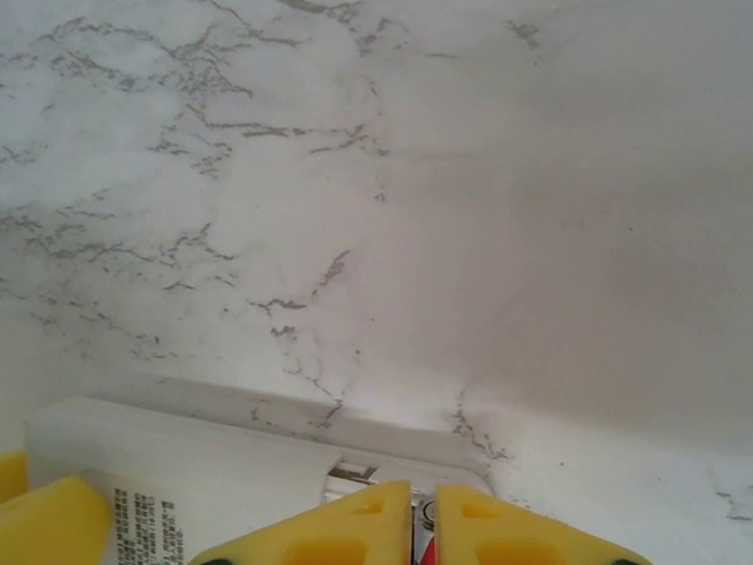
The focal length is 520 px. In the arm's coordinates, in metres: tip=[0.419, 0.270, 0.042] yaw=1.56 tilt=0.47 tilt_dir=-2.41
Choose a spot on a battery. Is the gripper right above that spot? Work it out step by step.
Battery: pixel (424, 561)
Spot straight below the gripper: (463, 454)
Error right in the picture ~ -0.005 m
Error up in the picture ~ -0.018 m
Picture right, in the arm's axes = (cos(yaw), sin(yaw)) = (cos(1.56), sin(1.56)) = (0.011, 1.000)
Picture up, in the arm's axes = (-sin(yaw), cos(yaw)) = (-1.000, 0.011)
Move = error right * picture right + error up * picture up = -0.005 * (0.011, 1.000) + (-0.018) * (-1.000, 0.011) = (0.018, -0.005) m
Goal = tip + move = (0.419, 0.270) + (0.018, -0.005) = (0.437, 0.265) m
Length of the move = sqrt(0.018**2 + (-0.005)**2) = 0.019 m
Lined up (within 0.02 m)? 0.019 < 0.02, so yes
